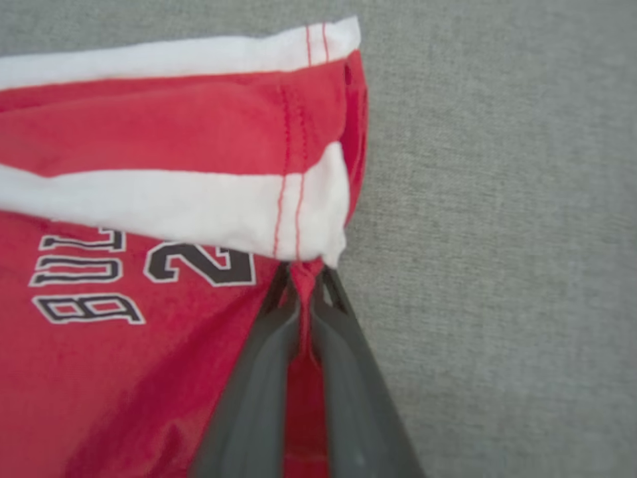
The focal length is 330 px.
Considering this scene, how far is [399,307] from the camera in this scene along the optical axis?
107mm

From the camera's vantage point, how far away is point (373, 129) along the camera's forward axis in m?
0.119

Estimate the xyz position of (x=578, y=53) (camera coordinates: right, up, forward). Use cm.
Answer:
(10.8, 7.7, 13.9)

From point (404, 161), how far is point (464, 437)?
0.295 ft

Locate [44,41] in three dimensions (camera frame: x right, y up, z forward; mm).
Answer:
(-105, 76, 113)

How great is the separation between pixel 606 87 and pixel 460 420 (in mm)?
142

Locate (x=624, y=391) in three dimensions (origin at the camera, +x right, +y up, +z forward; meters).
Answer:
(0.100, -0.050, 0.110)

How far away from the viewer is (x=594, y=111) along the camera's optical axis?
13.3 centimetres

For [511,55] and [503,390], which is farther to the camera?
[511,55]

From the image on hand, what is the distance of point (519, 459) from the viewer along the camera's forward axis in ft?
0.336

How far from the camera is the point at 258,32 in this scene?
123 millimetres

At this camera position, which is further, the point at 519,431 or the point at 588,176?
the point at 588,176

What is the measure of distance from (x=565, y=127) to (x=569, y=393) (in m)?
0.095

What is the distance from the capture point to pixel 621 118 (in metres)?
0.134

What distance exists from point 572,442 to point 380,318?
71 mm

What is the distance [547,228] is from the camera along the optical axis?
0.389 feet

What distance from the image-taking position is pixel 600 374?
0.110m

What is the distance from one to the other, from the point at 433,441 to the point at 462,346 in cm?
3.0

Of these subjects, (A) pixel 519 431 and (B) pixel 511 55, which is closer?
(A) pixel 519 431

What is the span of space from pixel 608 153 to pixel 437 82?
0.070 metres

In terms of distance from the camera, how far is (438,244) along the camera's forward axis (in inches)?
4.43
